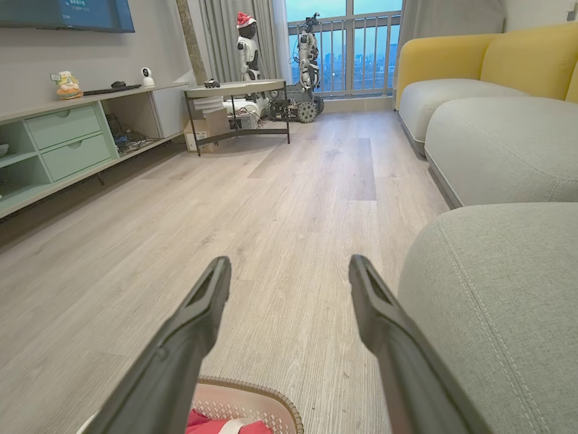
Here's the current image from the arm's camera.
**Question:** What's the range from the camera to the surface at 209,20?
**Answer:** about 341 cm

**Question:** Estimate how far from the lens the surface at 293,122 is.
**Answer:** about 335 cm

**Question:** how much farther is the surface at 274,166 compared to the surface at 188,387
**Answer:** about 189 cm

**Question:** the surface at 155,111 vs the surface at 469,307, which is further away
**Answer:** the surface at 155,111

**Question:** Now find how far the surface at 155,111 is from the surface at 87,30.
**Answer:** about 70 cm

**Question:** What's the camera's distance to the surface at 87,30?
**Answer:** about 201 cm

